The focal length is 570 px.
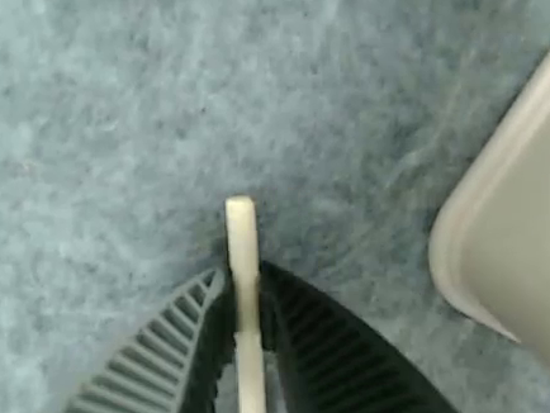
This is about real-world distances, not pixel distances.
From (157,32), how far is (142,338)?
0.058 metres

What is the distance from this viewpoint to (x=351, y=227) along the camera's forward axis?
0.404ft

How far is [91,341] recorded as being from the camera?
12.3 cm

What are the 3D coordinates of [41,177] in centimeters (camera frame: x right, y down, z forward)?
(-4.6, -0.6, 11.5)

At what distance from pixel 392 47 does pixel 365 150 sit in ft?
0.071

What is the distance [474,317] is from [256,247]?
0.053 m

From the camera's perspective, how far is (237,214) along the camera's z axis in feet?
0.382

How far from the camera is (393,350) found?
96 mm

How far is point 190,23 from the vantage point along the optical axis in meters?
0.112

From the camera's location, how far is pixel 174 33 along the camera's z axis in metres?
0.112

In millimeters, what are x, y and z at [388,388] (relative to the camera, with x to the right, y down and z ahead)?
(18, 29, 89)

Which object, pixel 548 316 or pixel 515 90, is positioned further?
pixel 515 90

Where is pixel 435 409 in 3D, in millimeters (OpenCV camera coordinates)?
(24, 30, 84)

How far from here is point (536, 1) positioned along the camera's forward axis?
119 mm

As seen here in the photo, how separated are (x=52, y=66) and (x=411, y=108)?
72 mm

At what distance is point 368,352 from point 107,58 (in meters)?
0.074

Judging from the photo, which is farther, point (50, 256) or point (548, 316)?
point (50, 256)

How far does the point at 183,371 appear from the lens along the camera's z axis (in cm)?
9.4

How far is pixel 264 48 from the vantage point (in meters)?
0.115

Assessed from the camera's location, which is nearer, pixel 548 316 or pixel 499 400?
pixel 548 316

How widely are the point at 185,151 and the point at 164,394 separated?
0.049 meters
